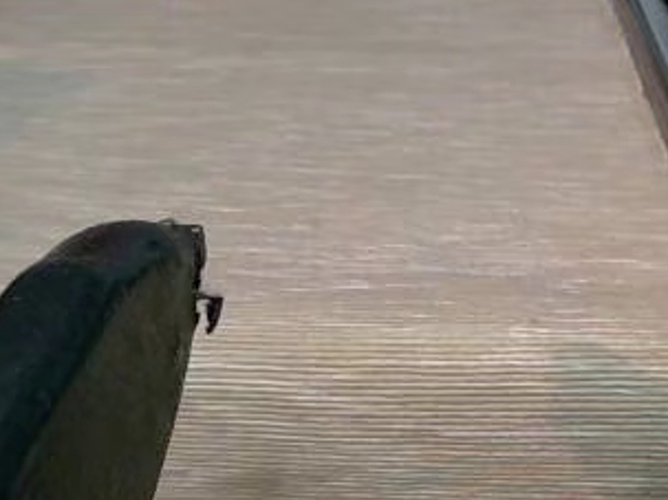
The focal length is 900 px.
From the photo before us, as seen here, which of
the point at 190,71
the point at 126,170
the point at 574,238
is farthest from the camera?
the point at 190,71

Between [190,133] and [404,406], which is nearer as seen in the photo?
[404,406]

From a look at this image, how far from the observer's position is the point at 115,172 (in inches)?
10.41

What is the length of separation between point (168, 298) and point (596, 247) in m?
0.14

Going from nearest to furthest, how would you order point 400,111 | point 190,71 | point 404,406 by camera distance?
point 404,406 → point 400,111 → point 190,71

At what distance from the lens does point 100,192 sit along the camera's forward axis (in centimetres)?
25.4

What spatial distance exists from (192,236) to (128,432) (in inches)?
1.08

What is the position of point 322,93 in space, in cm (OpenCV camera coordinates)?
(-0.4, -5.5, 31.1)

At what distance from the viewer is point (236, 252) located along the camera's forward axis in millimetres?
222

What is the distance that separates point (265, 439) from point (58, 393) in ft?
0.42

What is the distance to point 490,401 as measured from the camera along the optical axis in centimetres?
17.9

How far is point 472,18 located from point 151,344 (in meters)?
0.32

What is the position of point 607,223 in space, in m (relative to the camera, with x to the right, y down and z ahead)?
(0.069, -0.007, 0.219)

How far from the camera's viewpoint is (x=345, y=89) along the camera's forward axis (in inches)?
12.29

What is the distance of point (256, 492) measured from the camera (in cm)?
19.7

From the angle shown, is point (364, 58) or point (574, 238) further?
point (364, 58)

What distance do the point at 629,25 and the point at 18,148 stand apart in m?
0.24

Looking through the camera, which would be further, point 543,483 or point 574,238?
point 574,238

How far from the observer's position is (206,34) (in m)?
0.38

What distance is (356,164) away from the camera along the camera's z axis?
0.26 m

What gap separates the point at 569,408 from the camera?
177 millimetres

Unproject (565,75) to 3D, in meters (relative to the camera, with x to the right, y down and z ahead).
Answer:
(0.084, -0.063, 0.312)

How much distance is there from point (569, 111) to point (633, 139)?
31mm
